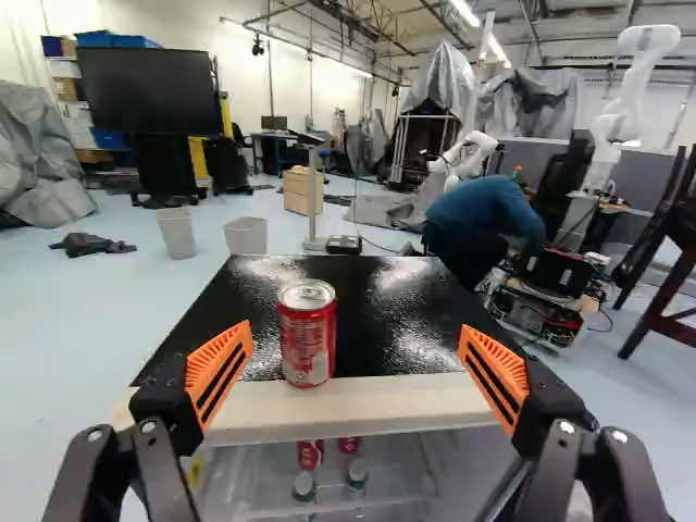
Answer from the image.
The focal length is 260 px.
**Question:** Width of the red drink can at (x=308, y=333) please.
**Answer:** 5.7 cm

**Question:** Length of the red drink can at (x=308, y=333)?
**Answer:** 11.7 cm

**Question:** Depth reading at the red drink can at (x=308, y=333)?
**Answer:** 26.1 cm

